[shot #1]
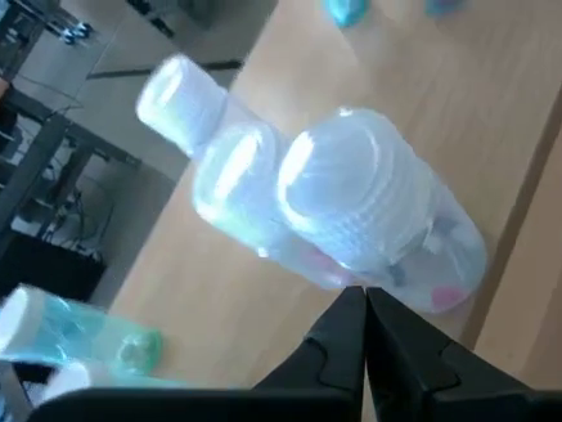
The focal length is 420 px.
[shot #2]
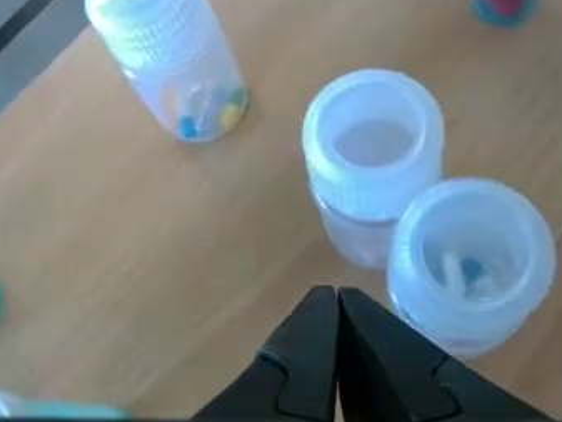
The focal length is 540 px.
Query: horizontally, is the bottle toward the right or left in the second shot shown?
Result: Left
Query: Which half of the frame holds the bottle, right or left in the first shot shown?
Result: Right
